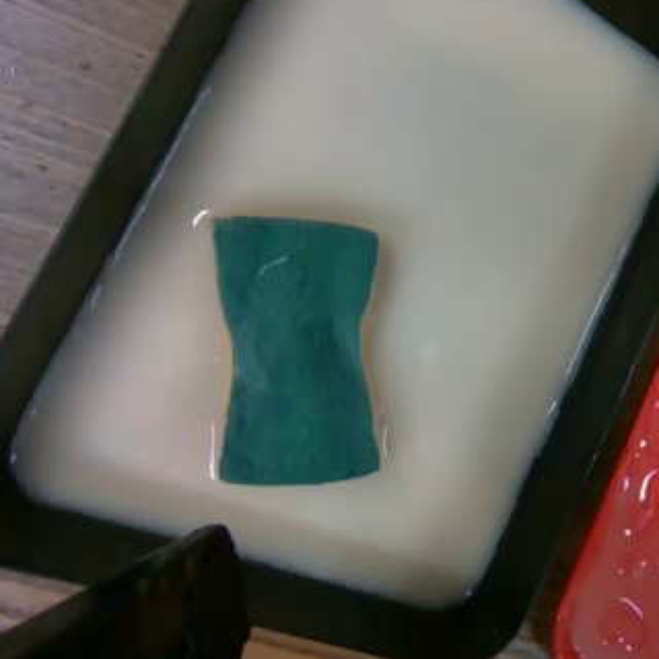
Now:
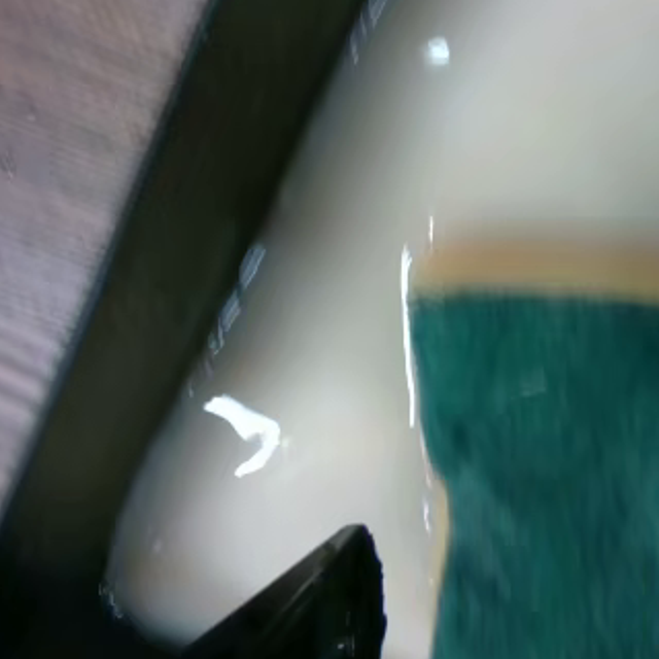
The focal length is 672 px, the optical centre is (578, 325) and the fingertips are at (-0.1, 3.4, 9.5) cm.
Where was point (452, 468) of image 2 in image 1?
[236, 321]
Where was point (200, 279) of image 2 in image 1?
[87, 259]
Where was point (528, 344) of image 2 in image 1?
[276, 238]
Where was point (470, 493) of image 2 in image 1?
[247, 335]
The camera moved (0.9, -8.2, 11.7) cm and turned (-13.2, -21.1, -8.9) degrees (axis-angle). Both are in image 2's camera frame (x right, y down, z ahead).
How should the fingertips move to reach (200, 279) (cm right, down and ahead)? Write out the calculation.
In image 1: (87, 259)
Lens distortion: small
With the camera's turn undone = (87, 259) rotated by (13.2, 21.1, 8.9) degrees = (406, 70)
Shift in y = 70 - 279 = -209 px
Pixels from centre = 70 - 325 = -255 px
Depth = (focal length × move down - pixels from centre × move ahead) / shift = (672 × (-8.2) - (-255) × 11.7) / (-209) = (-5510.4 - (-2983.5)) / (-209) = -2526.9 / (-209) = 12.1 cm
Right of the camera = (x - centre x) × depth / focal length = (200 - 578) × 12.1 / 672 = -6.8 cm
Down from the camera = (y - centre y) × depth / focal length = (279 - 325) × 12.1 / 672 = -0.8 cm
Offset = (right, down, depth) - fingertips = (-6.8, -0.8, 12.1) - (-0.1, 3.4, 9.5) = (-6.7, -4.2, 2.6) cm
Would closing now pinch that exact spot? no
